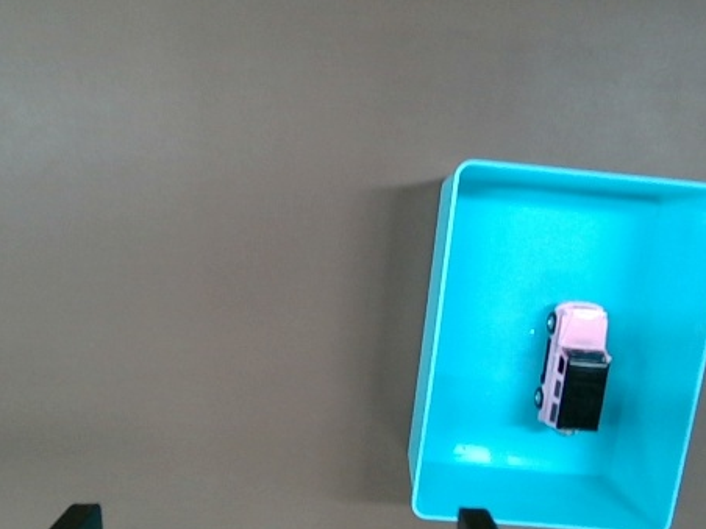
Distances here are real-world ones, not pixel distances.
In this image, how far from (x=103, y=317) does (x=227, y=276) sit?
0.426 feet

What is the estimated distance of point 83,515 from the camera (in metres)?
0.14

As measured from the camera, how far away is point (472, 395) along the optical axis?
24.16 inches

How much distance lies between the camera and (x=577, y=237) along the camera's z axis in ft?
1.97

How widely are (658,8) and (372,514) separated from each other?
563 millimetres

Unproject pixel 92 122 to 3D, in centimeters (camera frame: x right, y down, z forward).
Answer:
(-24.5, -13.4, 56.5)

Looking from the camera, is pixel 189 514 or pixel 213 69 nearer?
pixel 213 69

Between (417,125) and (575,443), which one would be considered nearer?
(417,125)

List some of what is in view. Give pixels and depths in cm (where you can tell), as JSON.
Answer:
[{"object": "jeep", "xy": [577, 370], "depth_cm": 56.9}, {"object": "bin", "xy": [435, 347]}]

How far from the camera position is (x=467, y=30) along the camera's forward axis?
57.5cm

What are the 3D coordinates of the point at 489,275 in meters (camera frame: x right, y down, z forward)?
(0.134, 0.011, 0.601)

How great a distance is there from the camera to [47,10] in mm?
553

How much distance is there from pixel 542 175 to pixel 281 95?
0.25m

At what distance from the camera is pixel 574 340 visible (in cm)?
58.5

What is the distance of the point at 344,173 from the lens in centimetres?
58.2

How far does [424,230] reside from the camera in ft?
1.94

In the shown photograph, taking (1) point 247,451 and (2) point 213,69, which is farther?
(1) point 247,451

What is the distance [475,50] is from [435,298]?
236 mm
